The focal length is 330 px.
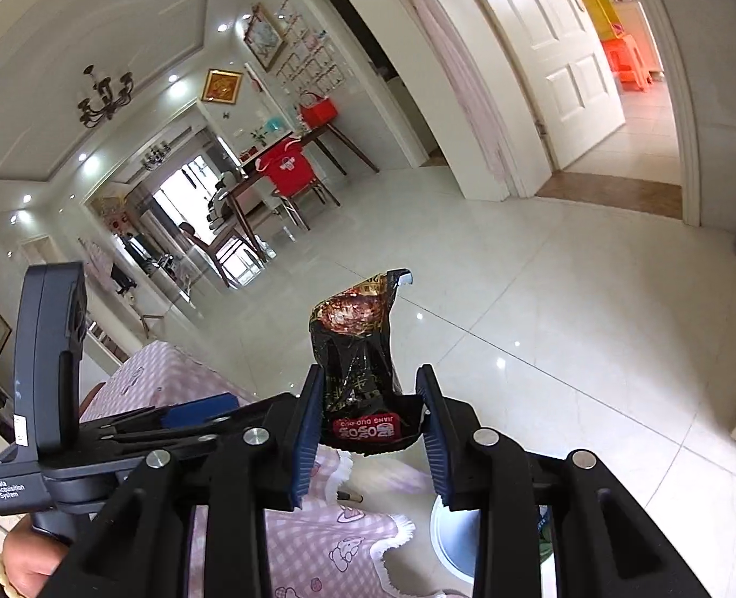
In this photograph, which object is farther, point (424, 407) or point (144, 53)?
point (144, 53)

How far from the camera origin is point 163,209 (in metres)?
4.479

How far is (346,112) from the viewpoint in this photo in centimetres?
269.3

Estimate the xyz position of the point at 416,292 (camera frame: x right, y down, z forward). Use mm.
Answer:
(204, -28, 1391)

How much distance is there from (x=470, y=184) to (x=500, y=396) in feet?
3.907

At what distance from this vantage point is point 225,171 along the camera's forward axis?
176.93 inches

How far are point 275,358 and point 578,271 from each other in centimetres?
140.3

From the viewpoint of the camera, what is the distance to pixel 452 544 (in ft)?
1.609

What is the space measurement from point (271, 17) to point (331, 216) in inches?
83.01

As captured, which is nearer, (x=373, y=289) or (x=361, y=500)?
(x=373, y=289)

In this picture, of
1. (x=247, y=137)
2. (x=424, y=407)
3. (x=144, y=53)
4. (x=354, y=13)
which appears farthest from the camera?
(x=247, y=137)

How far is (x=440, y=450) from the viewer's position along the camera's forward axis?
0.080 m

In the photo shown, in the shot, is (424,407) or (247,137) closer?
(424,407)

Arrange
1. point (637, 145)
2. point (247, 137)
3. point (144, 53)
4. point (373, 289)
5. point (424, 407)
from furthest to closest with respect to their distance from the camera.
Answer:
1. point (247, 137)
2. point (144, 53)
3. point (637, 145)
4. point (373, 289)
5. point (424, 407)

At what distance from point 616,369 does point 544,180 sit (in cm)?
112.7

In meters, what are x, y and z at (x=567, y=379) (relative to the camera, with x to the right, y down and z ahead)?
(0.525, 0.215, 0.748)

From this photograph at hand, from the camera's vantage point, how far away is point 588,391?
68.6 cm

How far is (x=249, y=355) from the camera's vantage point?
5.950ft

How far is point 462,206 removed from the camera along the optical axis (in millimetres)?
1713

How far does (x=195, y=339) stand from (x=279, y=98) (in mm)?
2972

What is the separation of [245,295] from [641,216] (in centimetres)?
263.9

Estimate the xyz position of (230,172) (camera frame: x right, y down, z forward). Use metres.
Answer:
(-2.019, -1.840, 4.348)

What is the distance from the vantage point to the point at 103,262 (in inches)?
126.30
